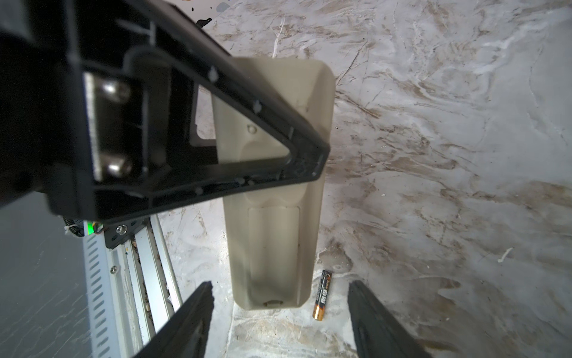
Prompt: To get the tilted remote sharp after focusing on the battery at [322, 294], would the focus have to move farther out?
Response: no

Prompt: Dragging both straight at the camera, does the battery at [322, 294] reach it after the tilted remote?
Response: yes

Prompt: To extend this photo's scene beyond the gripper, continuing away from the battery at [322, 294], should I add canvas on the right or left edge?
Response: left

